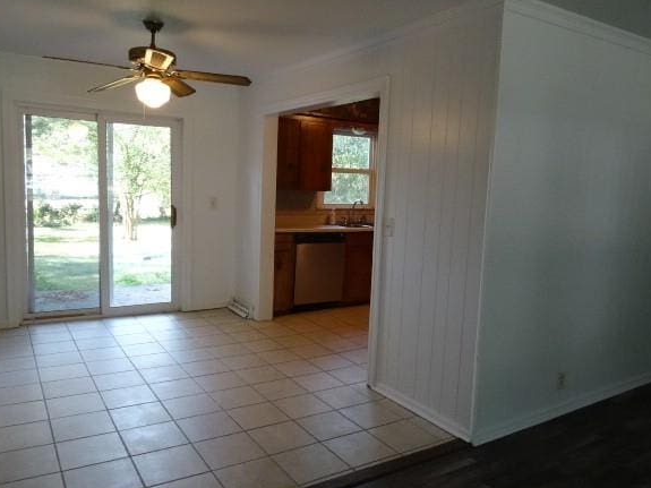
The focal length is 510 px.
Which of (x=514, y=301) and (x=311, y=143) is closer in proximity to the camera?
(x=514, y=301)

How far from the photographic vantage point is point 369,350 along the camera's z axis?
3.49 meters

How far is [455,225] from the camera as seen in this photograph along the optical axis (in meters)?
2.84

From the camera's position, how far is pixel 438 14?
9.36 ft

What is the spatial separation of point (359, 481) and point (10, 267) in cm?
375

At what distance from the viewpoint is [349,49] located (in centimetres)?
361

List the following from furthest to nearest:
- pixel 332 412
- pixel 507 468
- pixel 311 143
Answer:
1. pixel 311 143
2. pixel 332 412
3. pixel 507 468

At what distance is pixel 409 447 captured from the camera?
270cm

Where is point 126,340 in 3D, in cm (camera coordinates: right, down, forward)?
(-170, 82, 437)

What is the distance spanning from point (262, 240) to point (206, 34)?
2.13m

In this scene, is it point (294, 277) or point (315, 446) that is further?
point (294, 277)

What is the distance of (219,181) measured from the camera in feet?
17.7

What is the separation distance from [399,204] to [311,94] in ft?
4.58

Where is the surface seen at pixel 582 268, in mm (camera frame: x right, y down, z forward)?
(1591, 154, 3141)

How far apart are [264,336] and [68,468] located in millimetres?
2296

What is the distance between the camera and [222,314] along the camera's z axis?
5.34m

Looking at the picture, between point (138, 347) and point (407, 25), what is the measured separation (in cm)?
317

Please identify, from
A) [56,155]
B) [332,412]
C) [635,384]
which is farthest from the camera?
[56,155]

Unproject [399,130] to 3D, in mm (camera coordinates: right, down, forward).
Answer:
(463, -712, 3204)

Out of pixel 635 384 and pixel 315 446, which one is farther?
pixel 635 384

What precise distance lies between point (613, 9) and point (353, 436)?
269 centimetres

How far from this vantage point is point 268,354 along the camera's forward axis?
4.13 m

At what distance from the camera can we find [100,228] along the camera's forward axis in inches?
194
